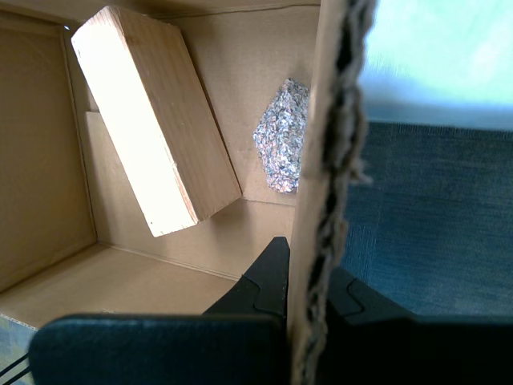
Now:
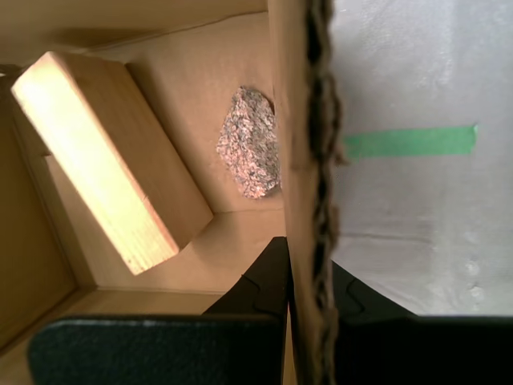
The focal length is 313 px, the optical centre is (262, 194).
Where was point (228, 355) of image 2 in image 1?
on the gripper
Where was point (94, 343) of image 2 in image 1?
on the gripper
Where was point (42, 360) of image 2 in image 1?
on the gripper
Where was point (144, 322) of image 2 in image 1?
on the gripper
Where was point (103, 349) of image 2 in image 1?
on the gripper
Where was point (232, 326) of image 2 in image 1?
on the gripper
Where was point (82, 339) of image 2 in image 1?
on the gripper
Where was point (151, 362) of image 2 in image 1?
on the gripper
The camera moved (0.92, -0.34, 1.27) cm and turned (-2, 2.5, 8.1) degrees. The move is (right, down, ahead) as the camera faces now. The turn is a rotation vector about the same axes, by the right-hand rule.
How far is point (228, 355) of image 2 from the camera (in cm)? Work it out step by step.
In image 1: it moves with the camera, so can't triangulate
Depth by eye: about 3.6 cm
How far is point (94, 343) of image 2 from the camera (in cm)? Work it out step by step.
In image 1: it moves with the camera, so can't triangulate
Depth by eye: about 3.5 cm
